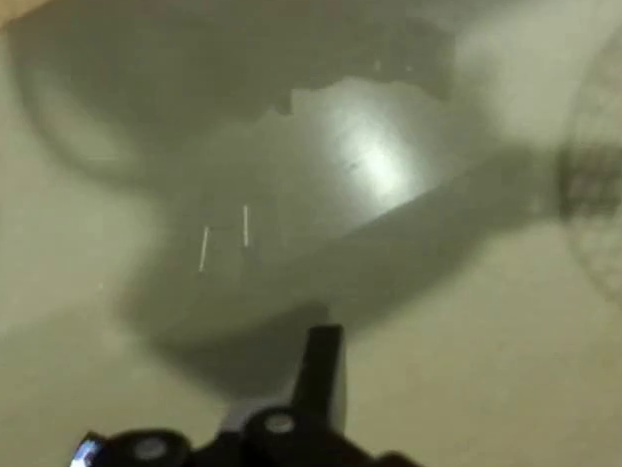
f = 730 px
Q: Is it the spot at pixel [419, 16] or the spot at pixel [170, 398] that's closer to the camera?
A: The spot at pixel [419, 16].
Q: Compute the depth of the spot at pixel [210, 264] in camera coordinates.
A: Approximately 0.289m.
Q: Find the distance between the spot at pixel [477, 20] and the camera.
A: Around 0.260m.
Q: the depth at the spot at pixel [91, 129]?
A: About 0.267m.
Q: What's the range from the camera to the spot at pixel [472, 114]?
A: It's 0.273m away.
